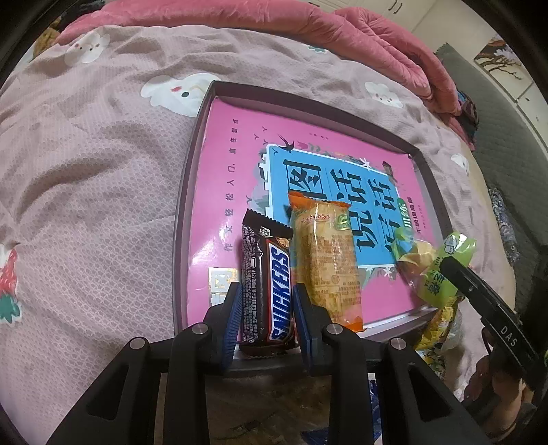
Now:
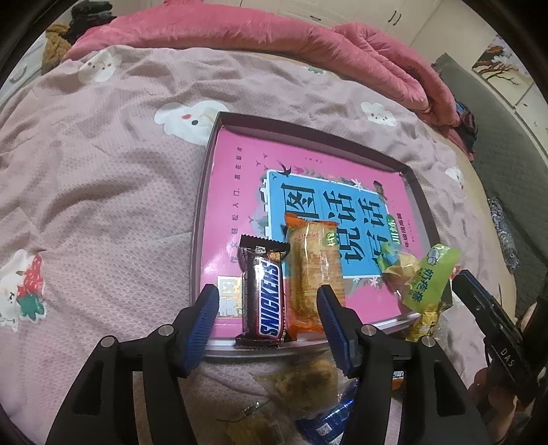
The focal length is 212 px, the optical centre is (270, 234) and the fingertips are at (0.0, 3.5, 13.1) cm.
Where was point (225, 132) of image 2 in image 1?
[219, 103]
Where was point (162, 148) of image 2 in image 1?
[146, 119]
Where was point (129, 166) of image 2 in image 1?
[108, 142]
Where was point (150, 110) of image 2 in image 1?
[137, 84]
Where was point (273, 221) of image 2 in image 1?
[275, 201]
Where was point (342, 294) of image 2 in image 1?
[357, 288]
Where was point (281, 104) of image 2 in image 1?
[281, 78]
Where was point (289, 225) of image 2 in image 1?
[294, 206]
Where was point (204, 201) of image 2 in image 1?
[193, 178]
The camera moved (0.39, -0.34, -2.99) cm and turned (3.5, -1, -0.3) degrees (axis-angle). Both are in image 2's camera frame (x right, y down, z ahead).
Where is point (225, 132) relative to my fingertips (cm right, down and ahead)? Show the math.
In image 1: (219, 103)
Lens distortion: too large to triangulate
Depth by eye ≈ 21.2 cm
Right of the camera ≈ -5.0 cm
Down from the camera ≈ -11.3 cm
From the fingertips = (right, down, depth) − fingertips = (-5.0, -11.3, 21.2) − (0.0, 3.5, 13.1) = (-5.0, -14.8, 8.1) cm
Between the fingers? no
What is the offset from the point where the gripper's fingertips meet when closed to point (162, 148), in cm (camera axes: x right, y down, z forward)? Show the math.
In image 1: (146, 119)
Lens distortion: too large to triangulate
Depth by eye ≈ 17.0 cm
Right of the camera ≈ -10.2 cm
Down from the camera ≈ -8.2 cm
From the fingertips = (right, down, depth) − fingertips = (-10.2, -8.2, 17.0) − (0.0, 3.5, 13.1) = (-10.2, -11.7, 3.9) cm
Between the fingers? no
